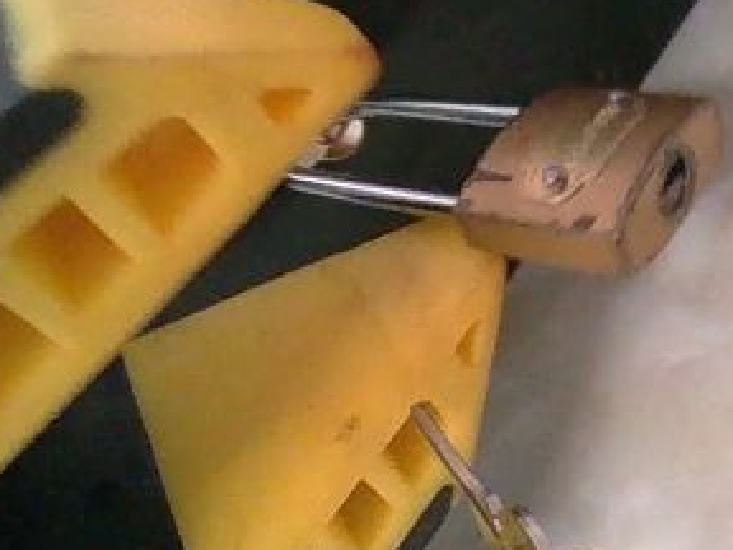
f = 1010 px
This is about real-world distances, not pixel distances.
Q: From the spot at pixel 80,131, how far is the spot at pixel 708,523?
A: Around 10.1cm.
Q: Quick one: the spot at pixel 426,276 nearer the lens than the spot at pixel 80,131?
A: No.
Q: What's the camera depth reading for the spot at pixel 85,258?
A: Around 10.0cm.
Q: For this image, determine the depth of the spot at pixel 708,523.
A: Around 14.1cm.
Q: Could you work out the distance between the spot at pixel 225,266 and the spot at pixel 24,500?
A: Around 5.1cm.
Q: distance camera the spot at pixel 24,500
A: Around 15.2cm.
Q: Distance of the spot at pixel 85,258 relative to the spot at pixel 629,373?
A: Around 9.9cm.
